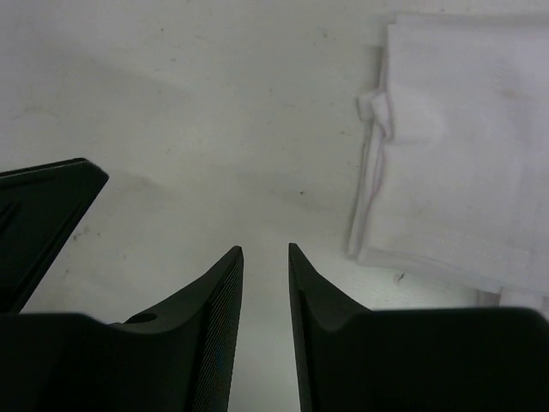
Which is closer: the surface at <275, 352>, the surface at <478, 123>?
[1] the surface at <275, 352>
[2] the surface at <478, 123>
2
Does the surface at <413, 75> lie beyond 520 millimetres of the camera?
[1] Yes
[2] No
2
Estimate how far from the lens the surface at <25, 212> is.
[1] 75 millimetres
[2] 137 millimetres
2
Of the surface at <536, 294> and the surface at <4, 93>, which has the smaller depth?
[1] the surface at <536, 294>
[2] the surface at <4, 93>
1
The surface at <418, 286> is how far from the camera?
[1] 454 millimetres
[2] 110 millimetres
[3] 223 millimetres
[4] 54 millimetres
3
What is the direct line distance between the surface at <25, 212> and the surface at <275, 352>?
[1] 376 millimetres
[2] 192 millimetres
2
